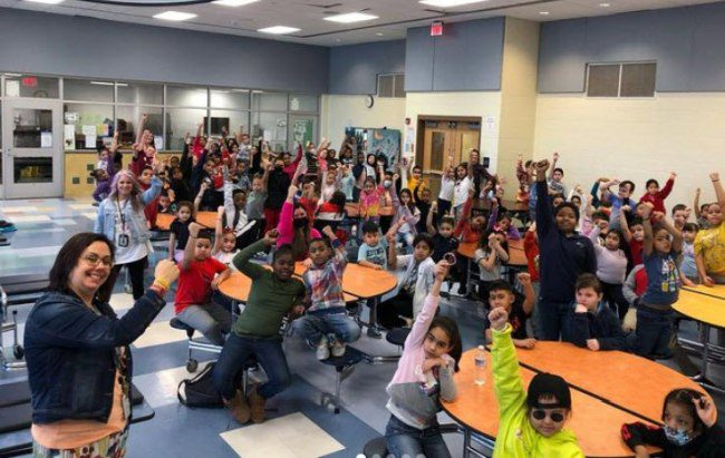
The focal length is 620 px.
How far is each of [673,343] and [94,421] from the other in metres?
4.21

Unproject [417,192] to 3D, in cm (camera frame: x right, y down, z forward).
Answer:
(98, -65, 1098)

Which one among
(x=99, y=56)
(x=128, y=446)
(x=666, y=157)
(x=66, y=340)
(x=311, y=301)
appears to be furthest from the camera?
(x=99, y=56)

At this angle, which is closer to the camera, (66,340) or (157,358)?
(66,340)

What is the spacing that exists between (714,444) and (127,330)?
2559 mm

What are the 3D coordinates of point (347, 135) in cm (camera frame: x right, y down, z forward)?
(-42, -262, 1727)

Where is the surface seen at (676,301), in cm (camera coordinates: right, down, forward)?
(249, 57, 490)

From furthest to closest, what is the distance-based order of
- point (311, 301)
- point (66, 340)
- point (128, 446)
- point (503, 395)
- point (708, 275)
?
1. point (708, 275)
2. point (311, 301)
3. point (128, 446)
4. point (503, 395)
5. point (66, 340)

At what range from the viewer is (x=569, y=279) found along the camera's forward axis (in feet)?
15.0

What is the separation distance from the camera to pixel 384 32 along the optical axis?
15.1 meters

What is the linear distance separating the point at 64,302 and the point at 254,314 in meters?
2.18

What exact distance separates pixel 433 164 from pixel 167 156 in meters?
7.01

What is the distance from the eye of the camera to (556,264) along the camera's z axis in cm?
463

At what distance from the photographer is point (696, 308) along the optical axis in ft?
16.0

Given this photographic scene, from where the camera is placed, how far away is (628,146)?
11516 mm

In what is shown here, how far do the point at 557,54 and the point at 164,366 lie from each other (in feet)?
33.9

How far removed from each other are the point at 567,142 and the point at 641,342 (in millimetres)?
8463

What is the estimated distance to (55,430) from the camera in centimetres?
235

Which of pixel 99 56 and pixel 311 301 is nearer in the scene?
pixel 311 301

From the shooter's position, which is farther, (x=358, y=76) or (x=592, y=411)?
(x=358, y=76)

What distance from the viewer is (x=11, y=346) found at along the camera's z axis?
5.68 metres

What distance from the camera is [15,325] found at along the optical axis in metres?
5.43

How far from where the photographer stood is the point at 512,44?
12438 millimetres
